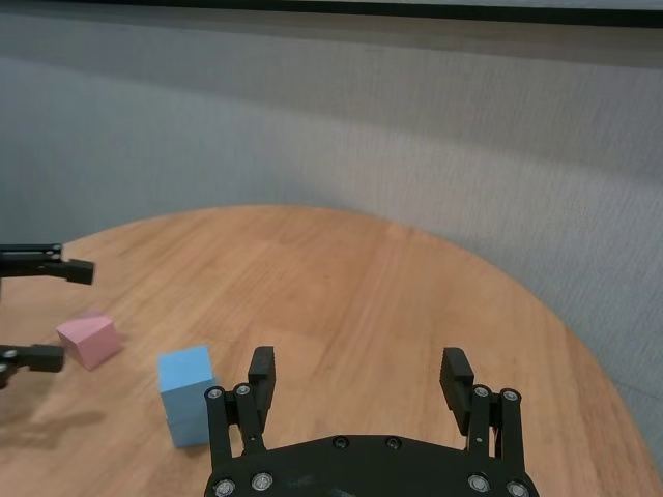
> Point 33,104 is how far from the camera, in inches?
That's 38.4 in.
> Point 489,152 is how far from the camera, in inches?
That's 17.2 in.
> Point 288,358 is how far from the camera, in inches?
That's 13.2 in.
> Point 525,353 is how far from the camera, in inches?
That's 13.5 in.
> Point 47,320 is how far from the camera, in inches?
That's 14.5 in.
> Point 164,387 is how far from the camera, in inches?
That's 9.2 in.
